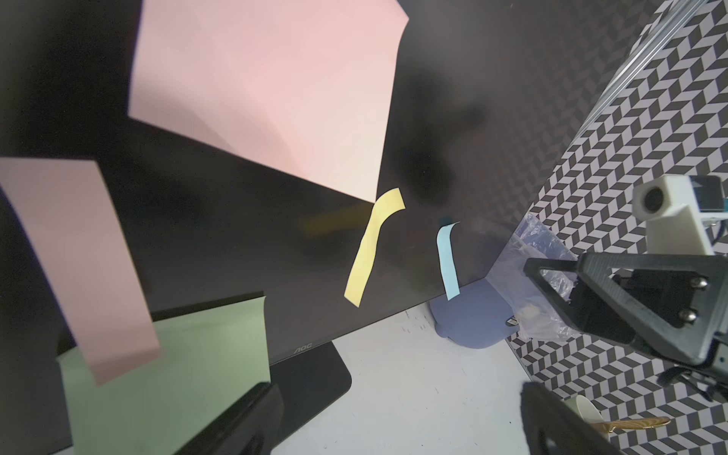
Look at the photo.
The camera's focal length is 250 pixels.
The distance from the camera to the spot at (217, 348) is 14 cm.
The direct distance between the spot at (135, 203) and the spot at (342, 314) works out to 16 cm.
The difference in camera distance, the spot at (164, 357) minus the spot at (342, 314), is -9 cm.
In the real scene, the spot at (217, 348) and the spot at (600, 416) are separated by 75 cm, point to point.
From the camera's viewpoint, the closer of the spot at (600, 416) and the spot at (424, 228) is the spot at (424, 228).
